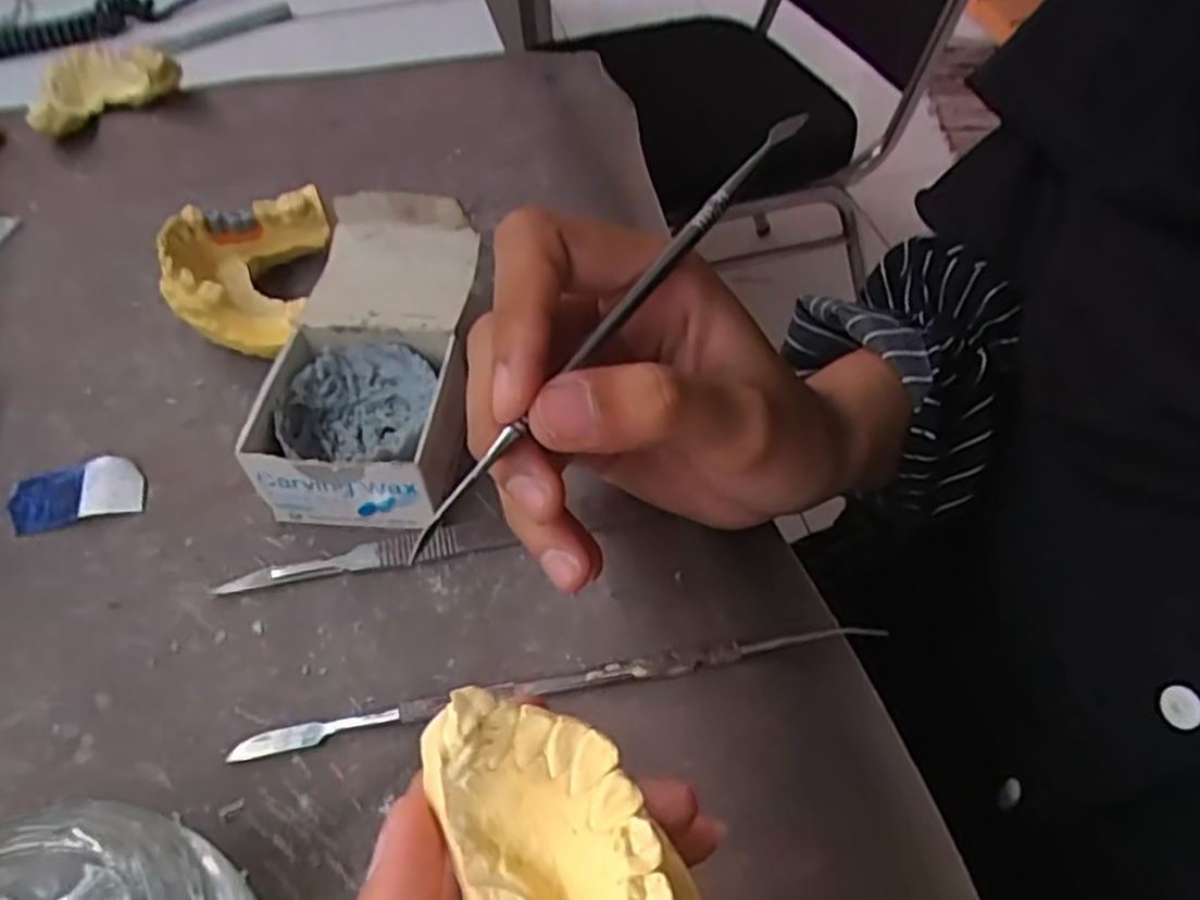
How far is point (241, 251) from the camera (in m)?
0.286
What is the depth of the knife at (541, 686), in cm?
21.5
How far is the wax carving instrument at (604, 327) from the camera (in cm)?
18.7
